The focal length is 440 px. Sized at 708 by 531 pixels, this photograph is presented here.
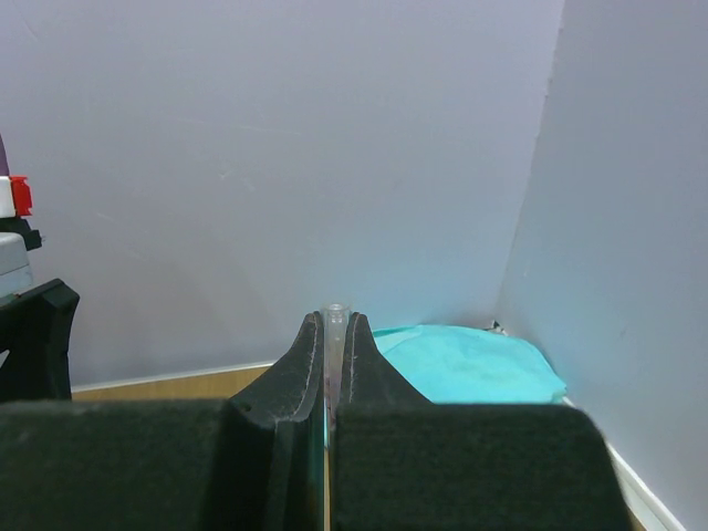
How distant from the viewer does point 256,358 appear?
0.64 meters

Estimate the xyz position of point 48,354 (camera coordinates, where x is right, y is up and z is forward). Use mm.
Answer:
(-183, -51, 255)

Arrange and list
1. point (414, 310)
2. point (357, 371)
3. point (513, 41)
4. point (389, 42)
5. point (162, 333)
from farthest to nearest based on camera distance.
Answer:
point (414, 310)
point (162, 333)
point (513, 41)
point (389, 42)
point (357, 371)

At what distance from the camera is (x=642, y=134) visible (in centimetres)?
43.1

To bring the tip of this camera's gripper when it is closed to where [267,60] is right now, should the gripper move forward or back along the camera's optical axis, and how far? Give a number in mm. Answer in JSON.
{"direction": "forward", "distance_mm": 298}

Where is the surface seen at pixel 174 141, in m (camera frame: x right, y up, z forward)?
(-0.196, 0.136, 0.463)

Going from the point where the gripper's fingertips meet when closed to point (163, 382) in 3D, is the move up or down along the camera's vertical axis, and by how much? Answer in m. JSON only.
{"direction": "down", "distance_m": 0.127}

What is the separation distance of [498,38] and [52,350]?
525mm

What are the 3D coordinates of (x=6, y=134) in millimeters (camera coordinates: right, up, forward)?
(-344, 131, 420)

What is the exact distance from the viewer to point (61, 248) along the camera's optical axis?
487 millimetres

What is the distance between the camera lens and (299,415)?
6.9cm

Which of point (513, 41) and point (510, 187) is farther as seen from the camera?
point (510, 187)

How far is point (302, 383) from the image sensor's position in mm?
88

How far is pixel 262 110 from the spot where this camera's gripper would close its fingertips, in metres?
0.39

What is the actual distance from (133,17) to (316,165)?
22.8 centimetres

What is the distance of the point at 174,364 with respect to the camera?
605mm

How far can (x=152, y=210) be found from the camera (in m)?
0.49

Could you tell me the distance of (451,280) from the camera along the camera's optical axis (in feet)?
2.17

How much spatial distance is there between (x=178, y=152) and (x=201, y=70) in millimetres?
89

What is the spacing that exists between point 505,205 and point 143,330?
0.52 m

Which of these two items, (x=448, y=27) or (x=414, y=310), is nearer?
(x=448, y=27)

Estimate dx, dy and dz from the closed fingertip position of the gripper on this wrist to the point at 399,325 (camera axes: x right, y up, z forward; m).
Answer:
(0.073, -0.071, 0.530)

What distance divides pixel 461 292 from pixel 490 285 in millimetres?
50

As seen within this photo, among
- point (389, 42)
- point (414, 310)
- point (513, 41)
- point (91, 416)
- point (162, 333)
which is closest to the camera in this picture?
point (91, 416)

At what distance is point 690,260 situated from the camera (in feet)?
1.30

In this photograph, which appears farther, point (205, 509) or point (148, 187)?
point (148, 187)

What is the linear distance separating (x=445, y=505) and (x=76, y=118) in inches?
20.42
